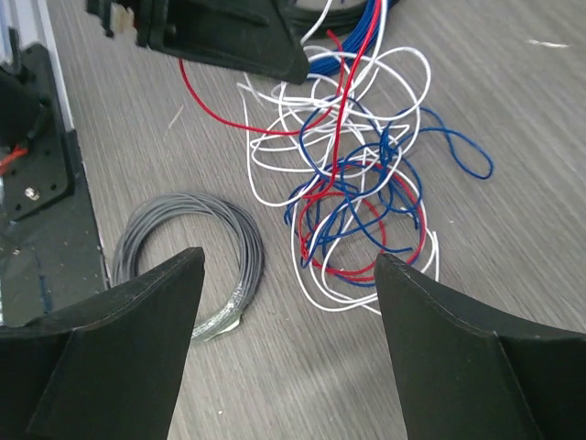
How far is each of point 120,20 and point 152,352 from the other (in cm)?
11.3

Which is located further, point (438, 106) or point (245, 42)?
point (438, 106)

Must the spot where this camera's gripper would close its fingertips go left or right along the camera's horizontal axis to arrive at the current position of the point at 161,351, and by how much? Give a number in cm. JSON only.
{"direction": "left", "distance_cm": 3.6}

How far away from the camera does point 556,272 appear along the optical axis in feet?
0.684

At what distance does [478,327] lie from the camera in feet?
0.238

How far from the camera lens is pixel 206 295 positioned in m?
0.261

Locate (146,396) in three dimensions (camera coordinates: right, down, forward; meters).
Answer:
(-0.039, 0.047, 0.094)

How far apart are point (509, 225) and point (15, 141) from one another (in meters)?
0.413

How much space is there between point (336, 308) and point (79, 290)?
0.209 meters

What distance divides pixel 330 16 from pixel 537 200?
209 mm

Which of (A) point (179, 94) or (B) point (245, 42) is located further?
(A) point (179, 94)

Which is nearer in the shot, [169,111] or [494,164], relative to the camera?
[494,164]

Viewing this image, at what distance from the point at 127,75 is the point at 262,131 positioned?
0.166m

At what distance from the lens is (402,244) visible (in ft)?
0.774

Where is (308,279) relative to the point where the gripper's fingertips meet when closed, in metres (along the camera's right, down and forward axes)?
(0.012, 0.023, 0.096)

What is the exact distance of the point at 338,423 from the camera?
21.6 centimetres

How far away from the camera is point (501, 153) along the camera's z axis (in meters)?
0.235

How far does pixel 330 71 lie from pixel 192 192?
14.4cm

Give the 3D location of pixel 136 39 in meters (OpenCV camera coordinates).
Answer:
(-0.064, -0.073, 0.144)

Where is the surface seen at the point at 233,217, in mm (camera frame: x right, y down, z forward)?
(-45, -1, 266)

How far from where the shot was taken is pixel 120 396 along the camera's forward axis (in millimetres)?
80

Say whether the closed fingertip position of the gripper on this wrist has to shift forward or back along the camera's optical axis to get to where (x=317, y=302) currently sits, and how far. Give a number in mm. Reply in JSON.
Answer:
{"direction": "forward", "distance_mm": 90}

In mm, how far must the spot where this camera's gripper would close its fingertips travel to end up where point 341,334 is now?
104

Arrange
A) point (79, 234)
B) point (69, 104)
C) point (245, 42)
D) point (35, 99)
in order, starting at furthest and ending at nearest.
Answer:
point (69, 104)
point (35, 99)
point (79, 234)
point (245, 42)

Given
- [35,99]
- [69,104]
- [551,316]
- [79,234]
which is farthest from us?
[69,104]

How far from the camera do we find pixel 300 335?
0.776 feet

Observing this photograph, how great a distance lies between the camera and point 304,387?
0.744ft
